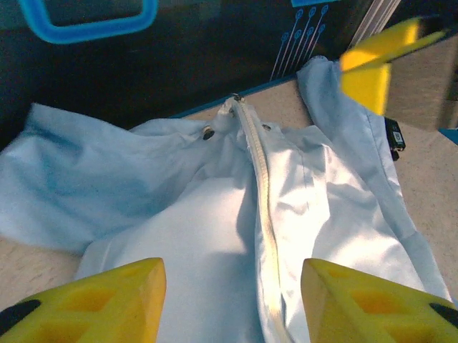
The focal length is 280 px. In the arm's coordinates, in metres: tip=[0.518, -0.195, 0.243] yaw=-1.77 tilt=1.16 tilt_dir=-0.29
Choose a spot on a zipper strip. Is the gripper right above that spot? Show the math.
Zipper strip: at (270, 287)
Where the gripper would land: below the picture
Offset right in the picture ~ 0.060 m
Offset up in the picture ~ 0.038 m
Picture right, in the arm's axes = (cos(yaw), sin(yaw)) = (cos(-1.77), sin(-1.77)) = (-0.198, -0.980)
Picture up, in the arm's axes = (-sin(yaw), cos(yaw)) = (0.980, -0.198)
Move = offset right * picture right + offset up * picture up = 0.060 * (-0.198, -0.980) + 0.038 * (0.980, -0.198) = (0.025, -0.066) m
New position = tip + move = (0.518, -0.195) + (0.025, -0.066) = (0.543, -0.261) m
Distance to move = sqrt(0.025**2 + (-0.066)**2) = 0.071 m
Lined up (within 0.02 m)? 0.071 >= 0.02, so no
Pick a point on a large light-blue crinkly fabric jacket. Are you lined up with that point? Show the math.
Large light-blue crinkly fabric jacket: at (244, 203)
Where the gripper would land: below the picture
Offset right in the picture ~ 0.035 m
Offset up in the picture ~ 0.106 m
Picture right, in the arm's axes = (cos(yaw), sin(yaw)) = (cos(-1.77), sin(-1.77)) = (-0.198, -0.980)
Picture up, in the arm's axes = (-sin(yaw), cos(yaw)) = (0.980, -0.198)
Move = offset right * picture right + offset up * picture up = 0.035 * (-0.198, -0.980) + 0.106 * (0.980, -0.198) = (0.097, -0.055) m
New position = tip + move = (0.518, -0.195) + (0.097, -0.055) = (0.615, -0.250) m
Distance to move = sqrt(0.097**2 + (-0.055)**2) = 0.112 m
Lined up (within 0.02 m)? 0.112 >= 0.02, so no
